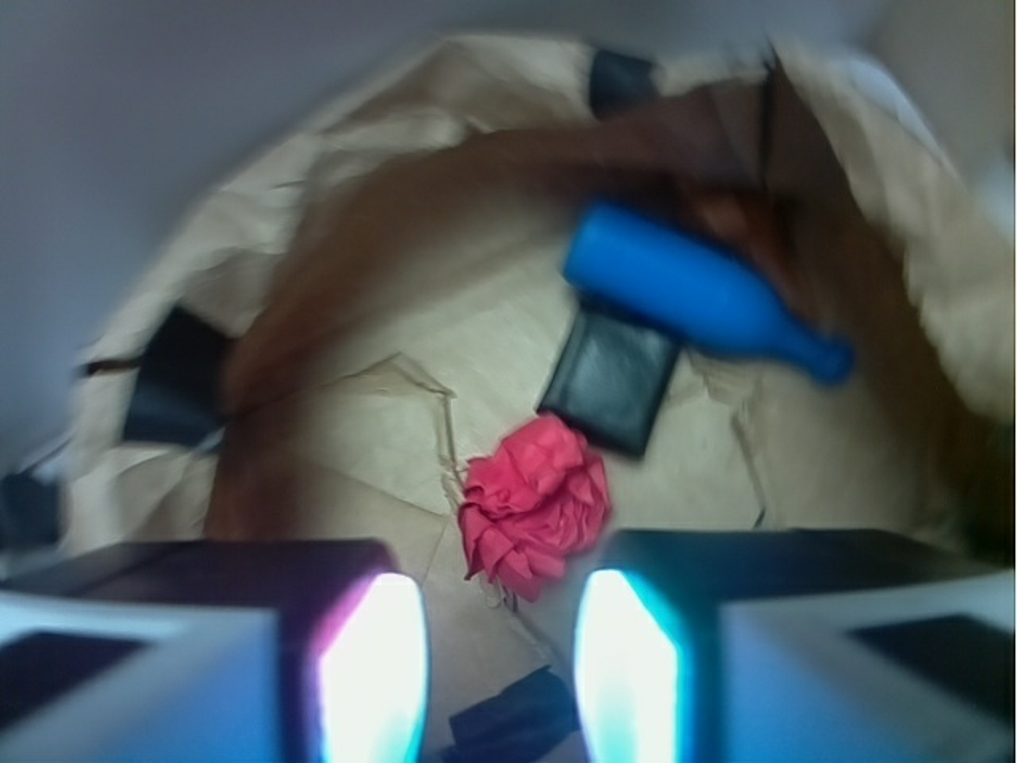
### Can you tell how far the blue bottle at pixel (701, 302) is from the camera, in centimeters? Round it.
~18 centimeters

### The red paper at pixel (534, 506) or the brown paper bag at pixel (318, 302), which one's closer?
the red paper

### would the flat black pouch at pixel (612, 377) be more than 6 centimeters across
no

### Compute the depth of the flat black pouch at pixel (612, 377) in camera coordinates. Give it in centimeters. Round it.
~19 centimeters

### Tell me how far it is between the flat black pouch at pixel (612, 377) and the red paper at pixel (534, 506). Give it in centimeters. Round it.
~5 centimeters

